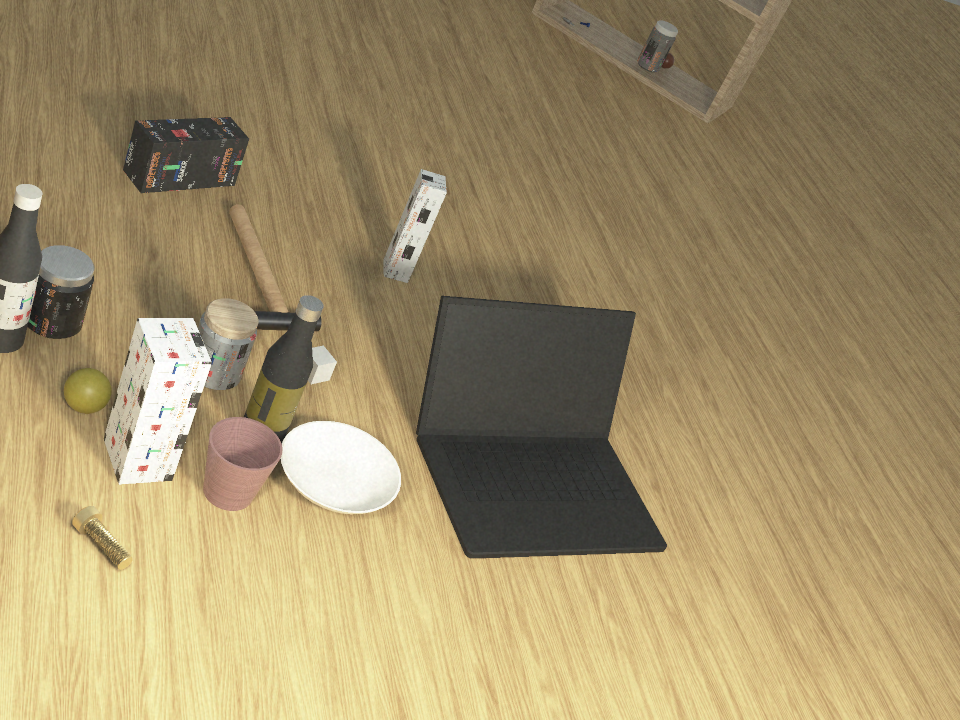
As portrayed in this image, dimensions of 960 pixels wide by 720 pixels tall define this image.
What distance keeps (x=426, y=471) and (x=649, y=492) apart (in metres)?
0.363

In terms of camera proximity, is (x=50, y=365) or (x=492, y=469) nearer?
(x=50, y=365)

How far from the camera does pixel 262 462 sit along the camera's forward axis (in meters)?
1.572

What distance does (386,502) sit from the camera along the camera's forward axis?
1621 mm

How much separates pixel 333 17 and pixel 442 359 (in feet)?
4.117

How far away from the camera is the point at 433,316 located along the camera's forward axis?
2.030 metres

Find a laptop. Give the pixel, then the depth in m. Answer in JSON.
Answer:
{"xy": [530, 430], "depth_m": 1.865}

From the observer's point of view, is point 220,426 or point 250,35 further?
point 250,35

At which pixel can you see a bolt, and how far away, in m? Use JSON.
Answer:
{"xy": [101, 536], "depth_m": 1.423}

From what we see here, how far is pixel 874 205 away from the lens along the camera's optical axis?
3088mm

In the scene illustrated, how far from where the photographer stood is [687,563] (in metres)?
1.804

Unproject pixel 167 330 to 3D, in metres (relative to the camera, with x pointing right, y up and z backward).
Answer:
(-0.358, 0.034, -1.453)

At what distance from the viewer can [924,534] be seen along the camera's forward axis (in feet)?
6.845

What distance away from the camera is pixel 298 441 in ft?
5.452

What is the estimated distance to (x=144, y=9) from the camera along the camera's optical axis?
8.021 ft

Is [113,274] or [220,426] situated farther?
[113,274]

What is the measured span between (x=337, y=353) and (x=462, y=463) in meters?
0.261

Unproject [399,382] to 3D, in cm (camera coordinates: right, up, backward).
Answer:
(-11.9, -3.3, -186.9)

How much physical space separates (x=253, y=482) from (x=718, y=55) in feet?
7.834
